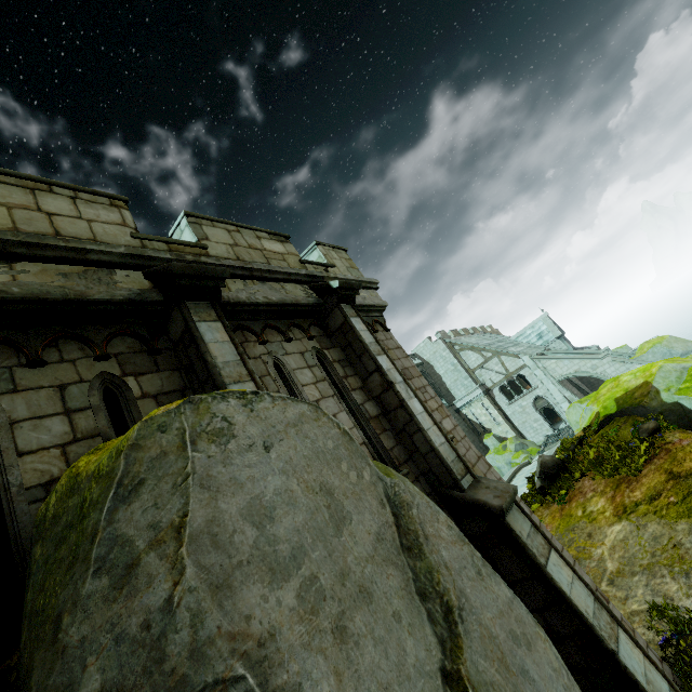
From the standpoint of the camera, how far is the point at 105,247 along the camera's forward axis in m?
4.16

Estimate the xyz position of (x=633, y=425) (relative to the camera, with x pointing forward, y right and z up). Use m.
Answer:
(11.94, 9.90, -2.74)

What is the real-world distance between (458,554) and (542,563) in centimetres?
323

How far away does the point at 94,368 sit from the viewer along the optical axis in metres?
3.57

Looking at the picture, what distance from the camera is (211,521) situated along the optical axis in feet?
5.72

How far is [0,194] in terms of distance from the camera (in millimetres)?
3910

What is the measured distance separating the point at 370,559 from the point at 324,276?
19.2 feet

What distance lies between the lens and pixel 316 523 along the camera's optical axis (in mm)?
2057

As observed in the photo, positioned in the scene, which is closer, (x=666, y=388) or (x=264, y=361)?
(x=264, y=361)

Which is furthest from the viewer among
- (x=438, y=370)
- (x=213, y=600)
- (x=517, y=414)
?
(x=438, y=370)

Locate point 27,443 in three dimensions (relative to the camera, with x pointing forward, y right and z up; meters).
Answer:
(2.86, -2.63, -0.81)

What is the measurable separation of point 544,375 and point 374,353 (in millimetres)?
30563

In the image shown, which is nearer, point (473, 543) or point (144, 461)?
point (144, 461)

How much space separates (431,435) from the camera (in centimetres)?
582

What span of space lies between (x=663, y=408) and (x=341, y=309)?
1258 cm

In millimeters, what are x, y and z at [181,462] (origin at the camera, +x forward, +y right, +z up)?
(1881, -896, -632)

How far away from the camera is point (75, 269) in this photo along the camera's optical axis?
3.89 metres

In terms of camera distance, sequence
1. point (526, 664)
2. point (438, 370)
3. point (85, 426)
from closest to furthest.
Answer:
point (526, 664), point (85, 426), point (438, 370)

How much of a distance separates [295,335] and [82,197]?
3.50 metres

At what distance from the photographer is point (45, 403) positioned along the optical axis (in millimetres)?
3109

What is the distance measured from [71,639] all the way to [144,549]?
0.42 meters

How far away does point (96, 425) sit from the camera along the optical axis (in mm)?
3246

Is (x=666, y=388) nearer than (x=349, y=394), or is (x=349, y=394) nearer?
(x=349, y=394)
